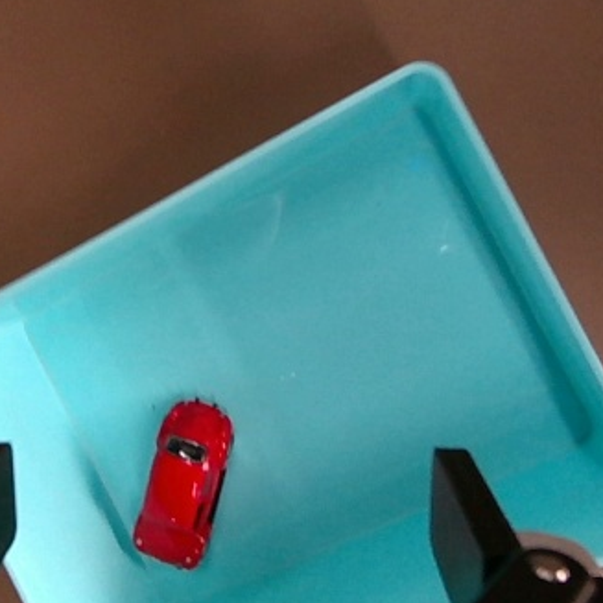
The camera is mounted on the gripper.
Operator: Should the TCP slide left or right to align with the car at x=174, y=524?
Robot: Left.
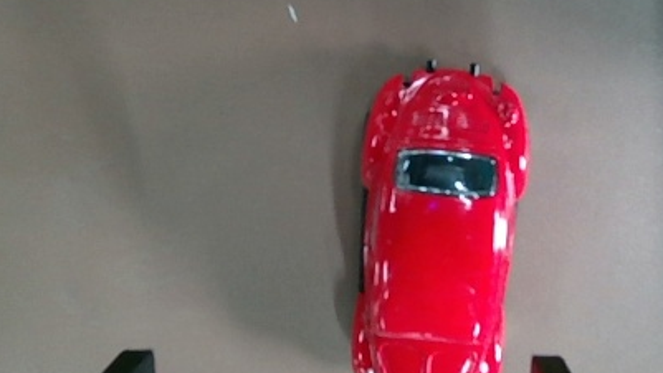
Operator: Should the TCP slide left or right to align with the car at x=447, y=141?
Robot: Right.
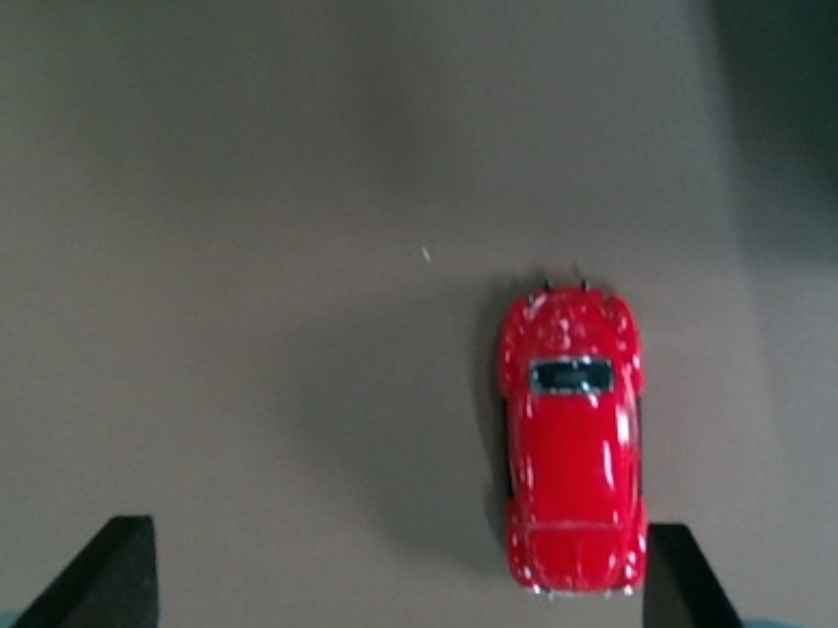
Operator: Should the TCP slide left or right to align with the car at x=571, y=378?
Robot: Right.
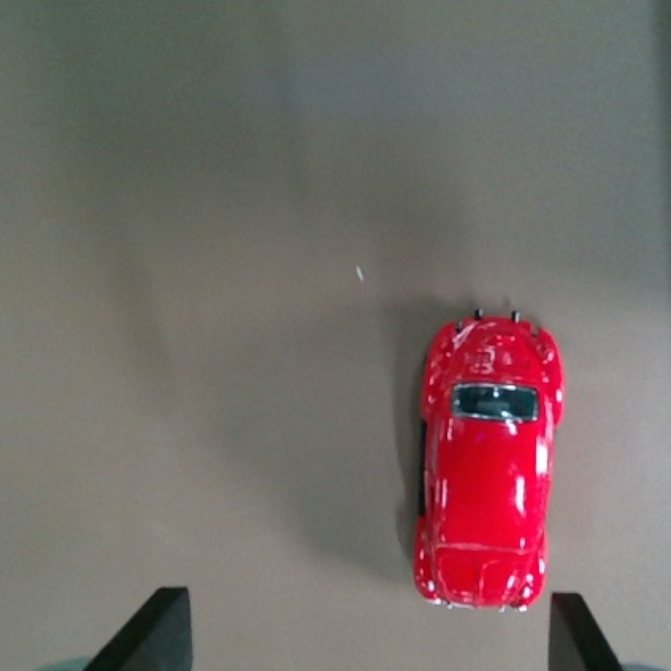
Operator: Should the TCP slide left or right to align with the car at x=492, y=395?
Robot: Right.
